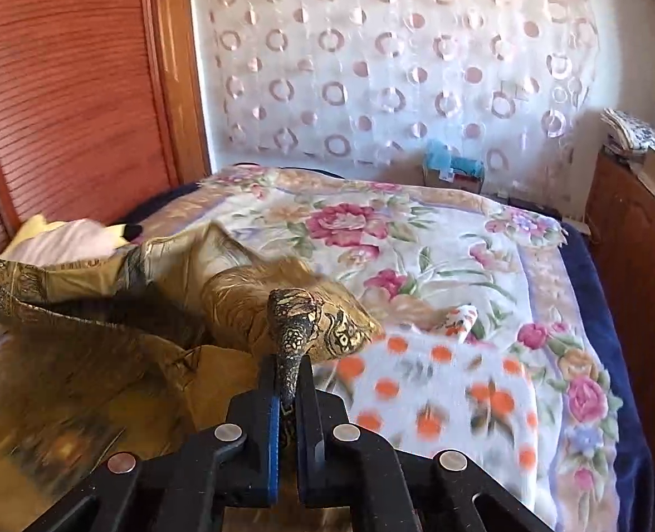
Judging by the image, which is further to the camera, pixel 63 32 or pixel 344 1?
pixel 344 1

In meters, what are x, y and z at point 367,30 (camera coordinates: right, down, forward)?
(0.232, -1.144, 1.408)

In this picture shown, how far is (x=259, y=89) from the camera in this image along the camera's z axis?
173.5cm

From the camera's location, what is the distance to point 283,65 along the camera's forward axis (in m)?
1.621

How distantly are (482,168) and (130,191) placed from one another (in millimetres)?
1499

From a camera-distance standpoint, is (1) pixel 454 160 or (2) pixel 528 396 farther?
(1) pixel 454 160

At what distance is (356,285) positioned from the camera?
685 mm

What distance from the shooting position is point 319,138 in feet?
5.879

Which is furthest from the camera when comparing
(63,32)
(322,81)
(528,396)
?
(322,81)

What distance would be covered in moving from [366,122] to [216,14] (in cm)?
107.0

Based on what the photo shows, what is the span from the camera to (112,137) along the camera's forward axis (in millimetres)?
847

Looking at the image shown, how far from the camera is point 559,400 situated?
436mm

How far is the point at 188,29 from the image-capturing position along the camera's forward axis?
5.020 ft

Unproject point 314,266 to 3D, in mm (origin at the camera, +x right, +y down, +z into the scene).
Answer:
(-26, 0, 739)

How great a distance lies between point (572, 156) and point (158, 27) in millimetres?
1863

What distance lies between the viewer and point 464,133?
154.0 centimetres

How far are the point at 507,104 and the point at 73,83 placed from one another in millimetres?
1725

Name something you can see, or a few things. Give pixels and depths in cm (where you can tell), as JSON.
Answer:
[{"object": "shiny gold-brown patterned satin garment", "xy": [76, 400]}, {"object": "floral quilt", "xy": [427, 255], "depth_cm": 78.1}]
